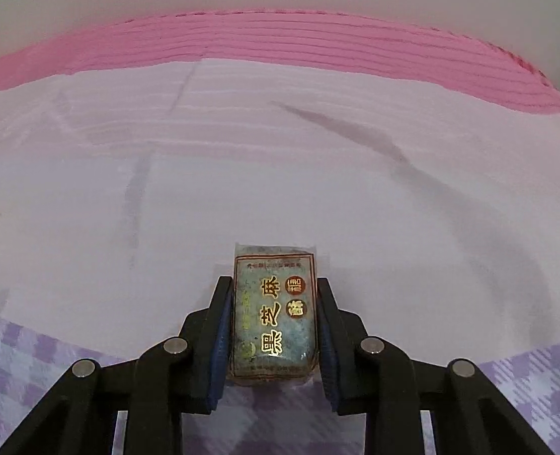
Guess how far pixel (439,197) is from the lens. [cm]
16.7 centimetres
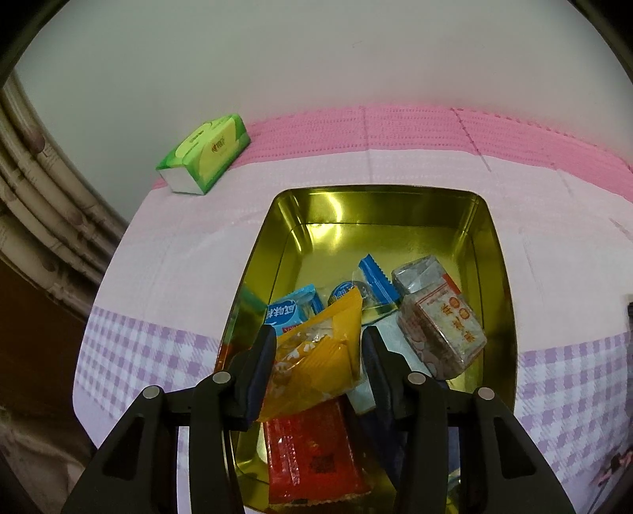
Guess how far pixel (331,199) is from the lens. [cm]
20.1 centimetres
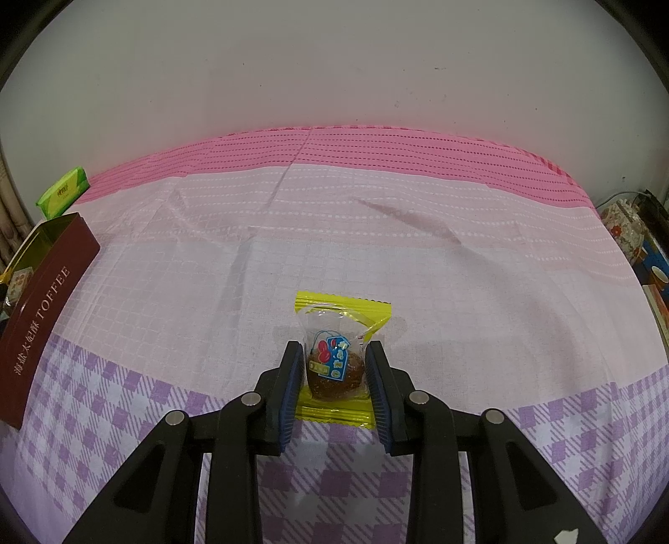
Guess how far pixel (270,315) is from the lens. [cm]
14.8 centimetres
